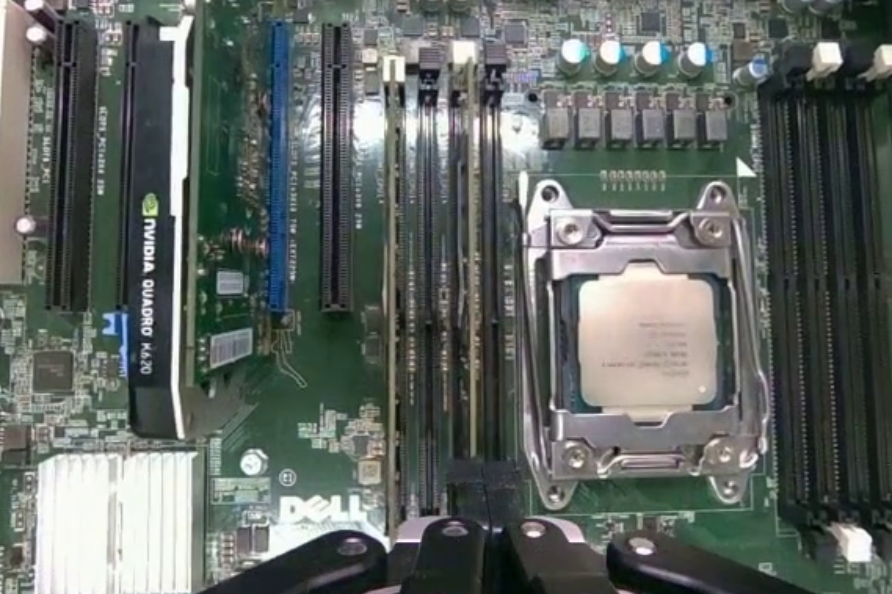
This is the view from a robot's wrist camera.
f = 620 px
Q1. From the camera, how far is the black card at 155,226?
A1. Approx. 12.5 cm.

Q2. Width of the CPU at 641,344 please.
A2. Approx. 4.4 cm.

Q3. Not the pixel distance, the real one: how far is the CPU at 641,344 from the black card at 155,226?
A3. Approx. 14.0 cm.

